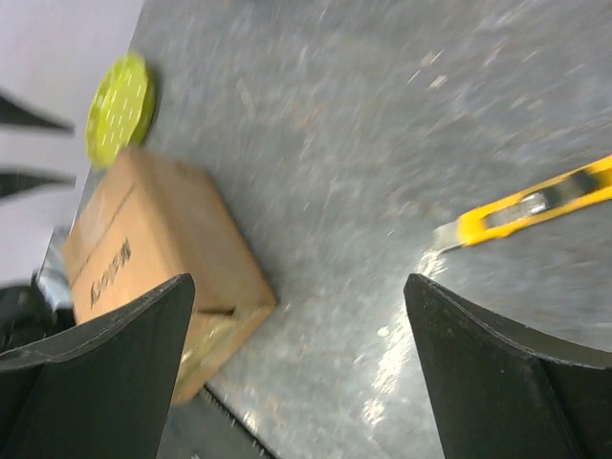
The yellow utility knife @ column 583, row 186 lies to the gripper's right.
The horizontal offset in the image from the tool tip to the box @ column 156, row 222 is 13.0 centimetres to the left.
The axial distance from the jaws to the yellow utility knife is 8.2 centimetres.
